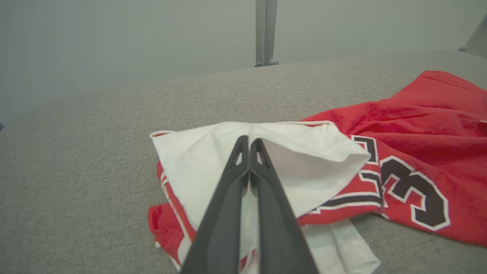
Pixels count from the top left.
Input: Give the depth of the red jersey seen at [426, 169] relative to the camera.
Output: 6.0 inches
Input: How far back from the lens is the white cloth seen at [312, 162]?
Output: 4.3 inches
